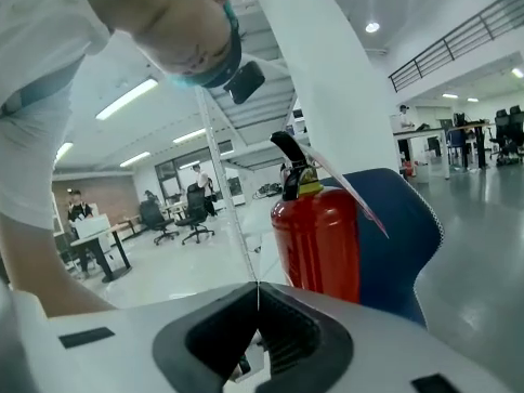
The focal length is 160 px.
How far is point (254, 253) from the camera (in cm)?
192.2
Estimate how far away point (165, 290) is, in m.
1.521
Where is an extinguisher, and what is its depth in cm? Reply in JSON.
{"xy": [313, 218], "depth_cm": 18.7}
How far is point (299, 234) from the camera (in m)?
0.197
